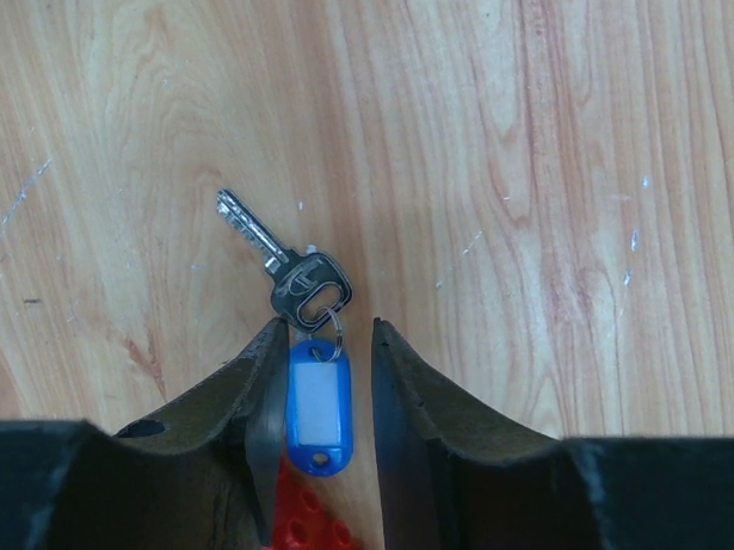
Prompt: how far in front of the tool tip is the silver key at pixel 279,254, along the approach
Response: roughly 1.0 in

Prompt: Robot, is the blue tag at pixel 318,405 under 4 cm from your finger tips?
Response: yep

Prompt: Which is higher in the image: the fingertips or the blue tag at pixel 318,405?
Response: the fingertips

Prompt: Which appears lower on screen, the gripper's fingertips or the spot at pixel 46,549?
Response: the spot at pixel 46,549

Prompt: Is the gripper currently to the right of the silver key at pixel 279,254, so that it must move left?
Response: yep

